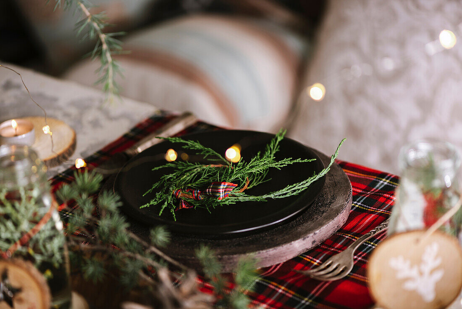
The direct distance between the silver fork at (x=342, y=259) and the black ceramic plate at (x=223, y=214) works out to 11.1cm.
Judging from the image, the black ceramic plate at (x=223, y=214) is about 19.1cm long.
The picture puts the red tartan ribbon bow at a depth of 59.2cm.
